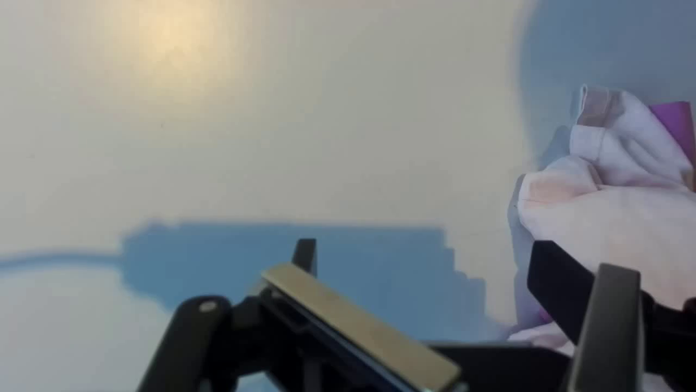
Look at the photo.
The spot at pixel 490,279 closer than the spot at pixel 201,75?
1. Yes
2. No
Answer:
2
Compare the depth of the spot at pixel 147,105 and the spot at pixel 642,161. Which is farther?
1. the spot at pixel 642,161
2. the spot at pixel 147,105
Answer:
1
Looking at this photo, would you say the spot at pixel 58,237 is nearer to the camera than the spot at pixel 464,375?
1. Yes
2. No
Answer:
2
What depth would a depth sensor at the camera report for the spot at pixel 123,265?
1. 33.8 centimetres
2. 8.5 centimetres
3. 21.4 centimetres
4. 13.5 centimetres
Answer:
3
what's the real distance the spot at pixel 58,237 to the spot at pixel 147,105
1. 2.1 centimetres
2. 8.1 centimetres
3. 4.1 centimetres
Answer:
2
